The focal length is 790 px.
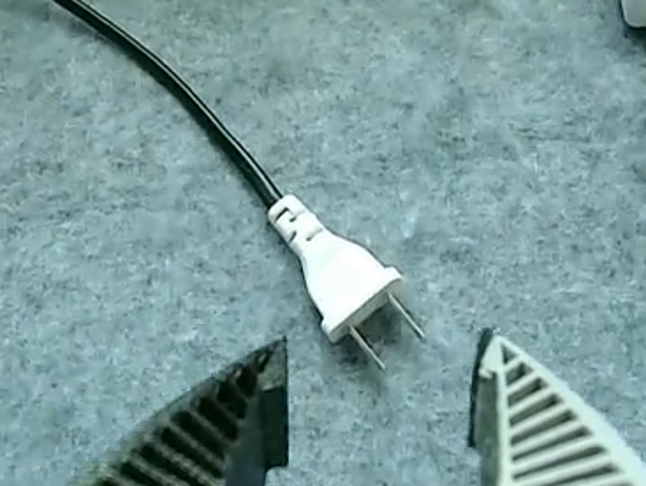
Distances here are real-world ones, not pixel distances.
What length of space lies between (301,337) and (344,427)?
0.085 ft

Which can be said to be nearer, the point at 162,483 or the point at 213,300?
the point at 162,483

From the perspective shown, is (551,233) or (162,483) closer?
(162,483)

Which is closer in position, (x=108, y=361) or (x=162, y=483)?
(x=162, y=483)

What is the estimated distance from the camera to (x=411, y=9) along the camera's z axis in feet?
0.81

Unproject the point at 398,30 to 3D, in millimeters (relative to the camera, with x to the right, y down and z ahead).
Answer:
(23, -65, 243)

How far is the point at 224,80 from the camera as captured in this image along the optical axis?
0.24 meters

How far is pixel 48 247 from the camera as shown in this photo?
0.23 metres

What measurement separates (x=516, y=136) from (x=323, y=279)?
71 mm

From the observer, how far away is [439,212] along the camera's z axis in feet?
0.72

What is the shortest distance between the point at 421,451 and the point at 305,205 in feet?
0.24

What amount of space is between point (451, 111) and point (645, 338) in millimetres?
82

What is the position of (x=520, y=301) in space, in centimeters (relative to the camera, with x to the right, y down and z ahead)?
(5.1, 1.5, 20.6)

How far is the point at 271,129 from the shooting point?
0.768 feet

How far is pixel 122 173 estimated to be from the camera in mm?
234

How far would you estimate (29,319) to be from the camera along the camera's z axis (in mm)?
217

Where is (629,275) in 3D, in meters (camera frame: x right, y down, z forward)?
(0.080, 0.008, 0.206)

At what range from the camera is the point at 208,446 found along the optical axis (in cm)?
10.5

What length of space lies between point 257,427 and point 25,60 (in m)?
0.18

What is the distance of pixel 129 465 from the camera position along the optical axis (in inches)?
3.91

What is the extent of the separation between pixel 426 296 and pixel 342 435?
0.139 feet
